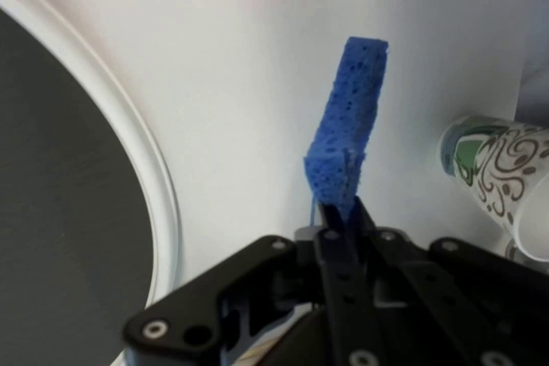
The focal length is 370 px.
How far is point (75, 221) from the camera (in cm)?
27.4
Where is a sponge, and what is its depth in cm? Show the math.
Position in the image: (348, 122)
Opposite edges: (321, 120), (370, 133)
Span in pixels = √((370 − 321)² + (133 − 120)²) = 51 px
True span ≈ 2.2 cm
Depth = focal length × true span / span in pixels = 370 × 2.2 / 51 = 16.0 cm
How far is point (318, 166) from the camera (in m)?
0.141
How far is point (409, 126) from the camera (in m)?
0.319
